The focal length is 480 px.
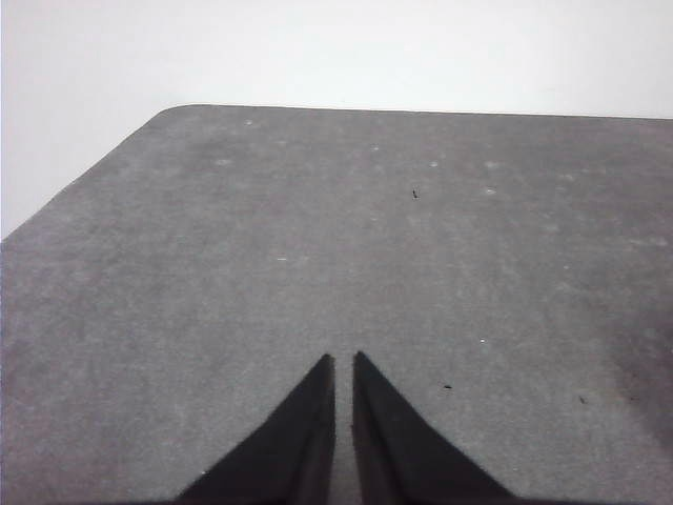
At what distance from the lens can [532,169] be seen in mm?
534

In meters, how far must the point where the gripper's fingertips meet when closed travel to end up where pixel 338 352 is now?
0.169

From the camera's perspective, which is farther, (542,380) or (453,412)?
(542,380)

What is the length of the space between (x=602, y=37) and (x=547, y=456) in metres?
0.621

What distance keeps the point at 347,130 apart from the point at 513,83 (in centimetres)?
25.4

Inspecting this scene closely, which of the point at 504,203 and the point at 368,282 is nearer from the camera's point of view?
the point at 368,282

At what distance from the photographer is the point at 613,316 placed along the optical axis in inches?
12.76

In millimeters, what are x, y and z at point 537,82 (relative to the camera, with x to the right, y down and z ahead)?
(274, -242, 681)

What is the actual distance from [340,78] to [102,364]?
0.529 m

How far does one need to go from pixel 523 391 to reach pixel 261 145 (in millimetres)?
428

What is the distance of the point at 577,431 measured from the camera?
9.66 inches

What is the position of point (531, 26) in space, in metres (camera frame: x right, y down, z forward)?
(0.250, -0.303, 0.642)

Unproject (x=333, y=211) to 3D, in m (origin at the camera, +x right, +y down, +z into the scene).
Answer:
(-0.010, -0.038, 0.442)

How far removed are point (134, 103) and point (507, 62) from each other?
538 millimetres

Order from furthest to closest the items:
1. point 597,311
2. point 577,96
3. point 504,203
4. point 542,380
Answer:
point 577,96 > point 504,203 > point 597,311 > point 542,380

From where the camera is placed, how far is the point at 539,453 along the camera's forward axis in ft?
0.768

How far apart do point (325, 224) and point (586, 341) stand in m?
0.223

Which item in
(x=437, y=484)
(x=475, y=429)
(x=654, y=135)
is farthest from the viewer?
(x=654, y=135)

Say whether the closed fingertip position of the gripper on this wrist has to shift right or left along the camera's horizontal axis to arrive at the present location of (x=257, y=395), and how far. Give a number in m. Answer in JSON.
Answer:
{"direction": "left", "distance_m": 0.049}

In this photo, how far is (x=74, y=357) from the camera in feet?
0.927

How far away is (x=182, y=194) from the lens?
1.527 ft

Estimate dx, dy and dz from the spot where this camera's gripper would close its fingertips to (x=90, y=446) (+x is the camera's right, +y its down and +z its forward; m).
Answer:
(-0.124, 0.065, 0.110)

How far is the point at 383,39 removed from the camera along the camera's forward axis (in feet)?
2.146

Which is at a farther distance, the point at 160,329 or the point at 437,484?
the point at 160,329

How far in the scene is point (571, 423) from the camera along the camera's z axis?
0.820 feet

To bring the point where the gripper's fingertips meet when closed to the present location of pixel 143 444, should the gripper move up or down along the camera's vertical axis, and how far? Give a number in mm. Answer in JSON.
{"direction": "down", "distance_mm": 64}

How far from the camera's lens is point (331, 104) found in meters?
0.703
